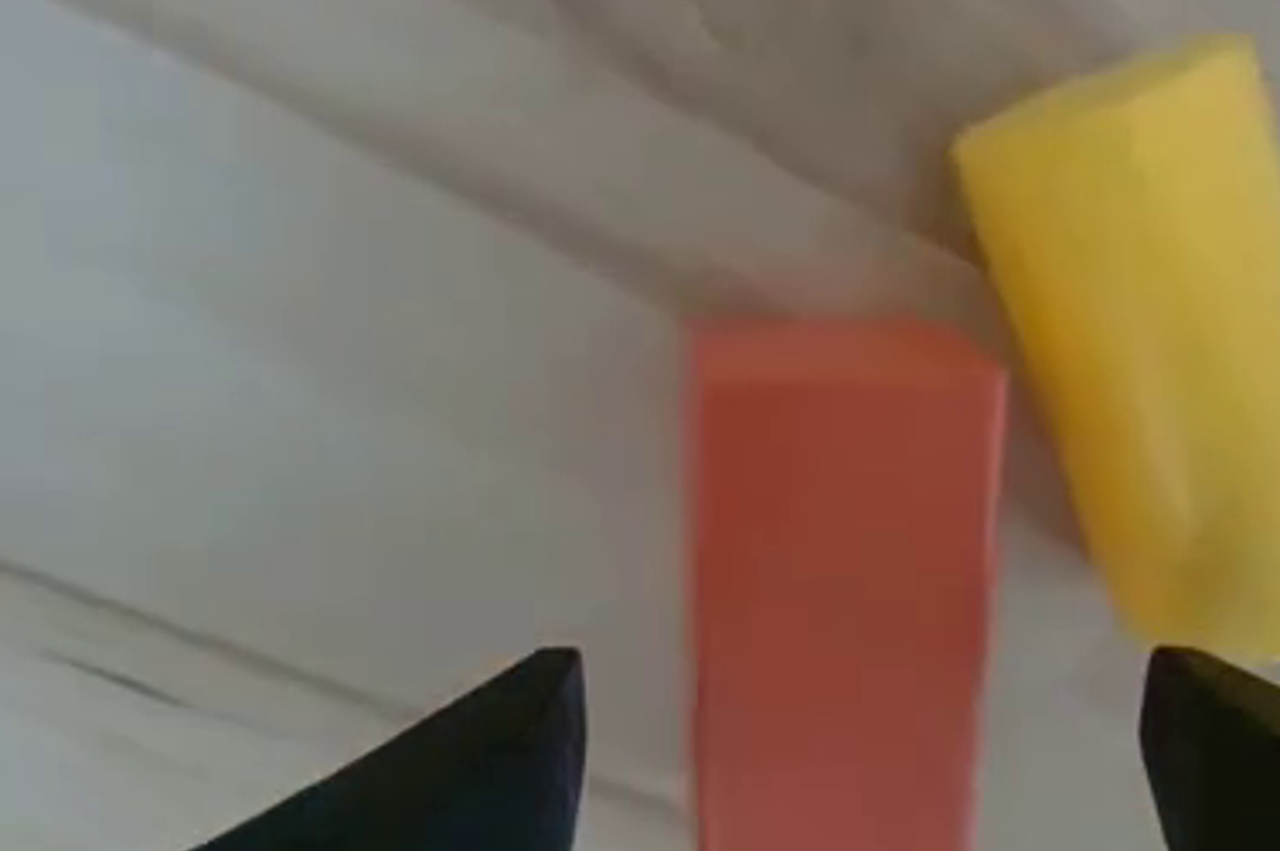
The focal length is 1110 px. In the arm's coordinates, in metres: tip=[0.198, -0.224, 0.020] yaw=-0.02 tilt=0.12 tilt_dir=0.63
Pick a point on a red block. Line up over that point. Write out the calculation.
Red block: pixel (845, 406)
Going straight down, the gripper lands at: (868, 698)
Error right in the picture ≈ -0.003 m
Error up in the picture ≈ 0.029 m
Picture right, in the arm's axes = (cos(yaw), sin(yaw)) = (cos(-0.02), sin(-0.02)) = (1.000, -0.020)
Picture up, in the arm's axes = (-sin(yaw), cos(yaw)) = (0.020, 1.000)
Move = error right · picture right + error up · picture up = -0.003 · (1.000, -0.020) + 0.029 · (0.020, 1.000) = (-0.002, 0.029) m
New position = tip + move = (0.198, -0.224) + (-0.002, 0.029) = (0.196, -0.195) m
Distance to move = √((-0.002)² + 0.029²) = 0.029 m
Lined up before the move (within 0.02 m)? 0.029 ≥ 0.02, so no
